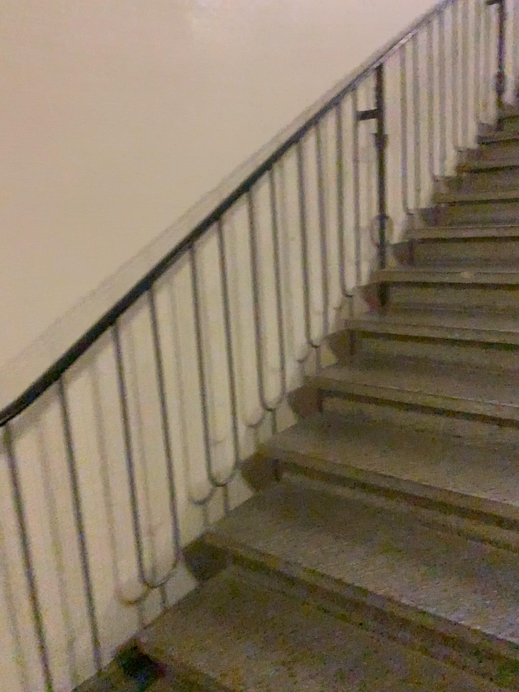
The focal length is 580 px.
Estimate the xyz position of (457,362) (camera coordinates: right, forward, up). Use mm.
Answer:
(749, 2172, -90)

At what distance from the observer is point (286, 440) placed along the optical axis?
207cm

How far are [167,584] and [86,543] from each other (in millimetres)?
342

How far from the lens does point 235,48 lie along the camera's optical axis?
200 centimetres

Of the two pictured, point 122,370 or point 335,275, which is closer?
point 122,370

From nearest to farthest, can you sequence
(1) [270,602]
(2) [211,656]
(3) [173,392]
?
1. (2) [211,656]
2. (1) [270,602]
3. (3) [173,392]

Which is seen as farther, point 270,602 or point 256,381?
point 256,381

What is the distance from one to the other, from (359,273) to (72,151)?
157 centimetres

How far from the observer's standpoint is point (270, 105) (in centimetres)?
217

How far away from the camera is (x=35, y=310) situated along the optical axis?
4.99ft

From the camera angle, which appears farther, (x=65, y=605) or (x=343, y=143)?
(x=343, y=143)

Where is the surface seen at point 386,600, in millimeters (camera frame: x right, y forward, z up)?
(325, 1460, -664)

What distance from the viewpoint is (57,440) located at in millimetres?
1598

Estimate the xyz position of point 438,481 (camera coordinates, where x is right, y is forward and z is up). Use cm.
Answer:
(52, 167, -42)

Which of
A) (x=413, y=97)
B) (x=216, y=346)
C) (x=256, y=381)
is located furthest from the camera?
(x=413, y=97)

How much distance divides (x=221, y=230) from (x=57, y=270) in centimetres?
66

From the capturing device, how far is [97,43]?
1587 millimetres

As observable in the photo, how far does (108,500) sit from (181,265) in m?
0.78

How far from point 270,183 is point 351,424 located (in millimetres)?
968

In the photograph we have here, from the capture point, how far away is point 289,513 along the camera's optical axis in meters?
1.84

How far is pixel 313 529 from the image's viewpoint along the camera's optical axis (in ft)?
5.70

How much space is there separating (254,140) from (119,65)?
0.62 m

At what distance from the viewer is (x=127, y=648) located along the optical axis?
5.66ft
